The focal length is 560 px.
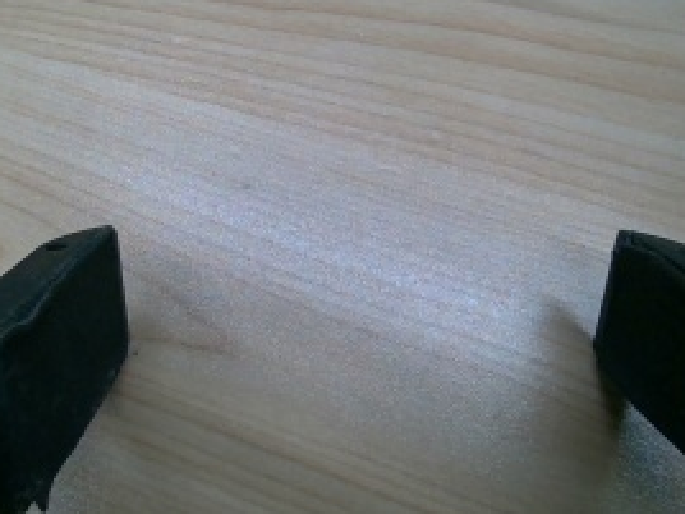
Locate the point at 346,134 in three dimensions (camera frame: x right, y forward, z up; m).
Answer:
(0.001, 0.121, 0.027)

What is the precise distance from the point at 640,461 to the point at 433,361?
37mm

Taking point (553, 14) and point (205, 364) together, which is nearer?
point (205, 364)

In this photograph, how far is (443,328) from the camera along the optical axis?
0.104m

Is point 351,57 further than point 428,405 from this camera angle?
Yes

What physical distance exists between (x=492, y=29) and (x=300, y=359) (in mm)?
93

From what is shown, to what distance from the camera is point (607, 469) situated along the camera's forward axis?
0.096 metres

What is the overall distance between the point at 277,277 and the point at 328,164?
0.091 ft

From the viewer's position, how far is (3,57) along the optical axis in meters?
0.126

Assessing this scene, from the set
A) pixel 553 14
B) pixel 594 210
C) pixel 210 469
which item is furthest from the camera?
pixel 553 14

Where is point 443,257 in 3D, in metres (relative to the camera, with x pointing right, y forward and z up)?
(0.020, 0.110, 0.000)

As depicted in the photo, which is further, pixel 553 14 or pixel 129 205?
pixel 553 14

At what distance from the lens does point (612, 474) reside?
0.095m

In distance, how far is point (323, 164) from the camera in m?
0.118

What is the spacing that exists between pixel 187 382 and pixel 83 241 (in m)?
0.033

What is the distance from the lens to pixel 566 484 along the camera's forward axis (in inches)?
3.71

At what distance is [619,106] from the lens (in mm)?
127

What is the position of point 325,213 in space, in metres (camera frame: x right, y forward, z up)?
(-0.004, 0.113, 0.009)

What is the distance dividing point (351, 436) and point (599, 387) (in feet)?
0.147

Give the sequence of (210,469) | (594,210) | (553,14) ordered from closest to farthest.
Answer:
(210,469) → (594,210) → (553,14)

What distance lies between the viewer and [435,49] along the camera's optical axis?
13.2 cm

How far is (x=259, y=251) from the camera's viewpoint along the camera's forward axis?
109 millimetres
